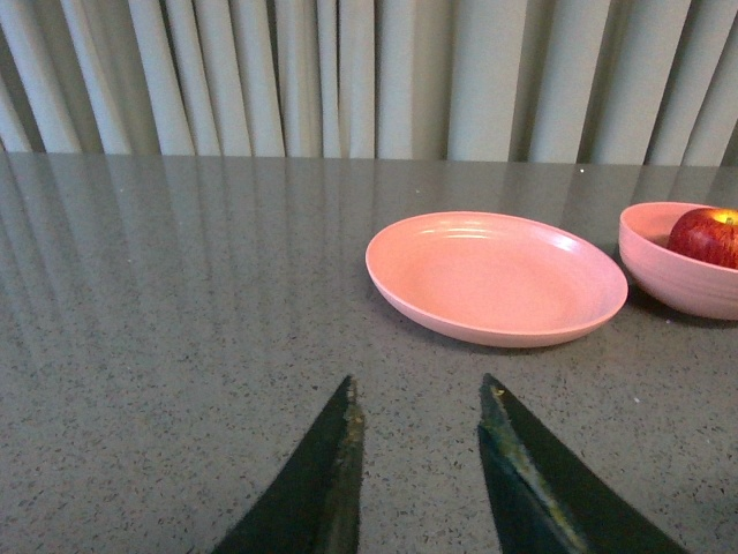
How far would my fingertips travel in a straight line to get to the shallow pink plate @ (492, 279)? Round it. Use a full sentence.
The shallow pink plate @ (492, 279) is located 29 centimetres from the end effector's fingertips.

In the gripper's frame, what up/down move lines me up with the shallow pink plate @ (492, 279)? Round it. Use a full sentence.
In the tool frame, the vertical correction needed to align with the shallow pink plate @ (492, 279) is 12 centimetres down.

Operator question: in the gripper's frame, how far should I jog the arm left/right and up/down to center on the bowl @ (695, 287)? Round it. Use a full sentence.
To line the gripper up with the bowl @ (695, 287) in its own frame, it should move 21 centimetres right and 8 centimetres down.

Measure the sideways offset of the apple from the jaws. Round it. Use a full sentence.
To line the gripper up with the apple, it needs to move 24 centimetres right.

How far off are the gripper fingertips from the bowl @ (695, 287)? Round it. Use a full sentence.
Measured at the fingertips, my distance to the bowl @ (695, 287) is 29 centimetres.

